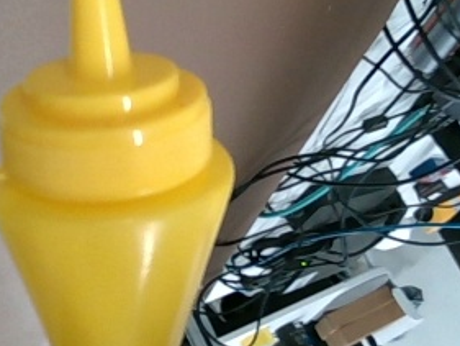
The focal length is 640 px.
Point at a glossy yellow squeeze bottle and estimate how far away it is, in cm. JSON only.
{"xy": [108, 204], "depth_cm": 10.5}
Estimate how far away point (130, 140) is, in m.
0.10
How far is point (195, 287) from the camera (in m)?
0.12
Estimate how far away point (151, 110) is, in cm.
10.7
